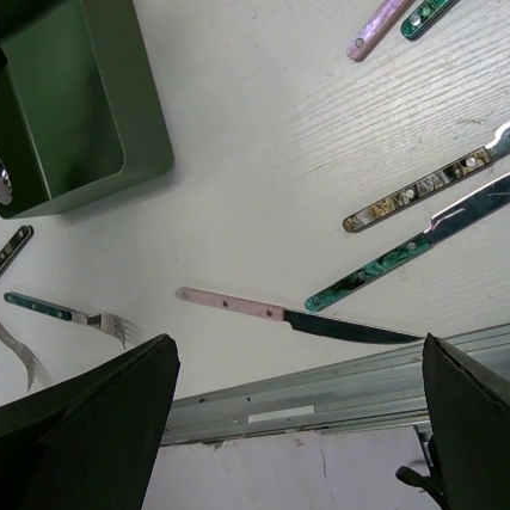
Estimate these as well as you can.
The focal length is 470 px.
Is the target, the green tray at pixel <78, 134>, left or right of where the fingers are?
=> Left.
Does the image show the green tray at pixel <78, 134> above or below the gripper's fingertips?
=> Above.
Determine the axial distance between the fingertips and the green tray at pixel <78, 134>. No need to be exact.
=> 13 in.
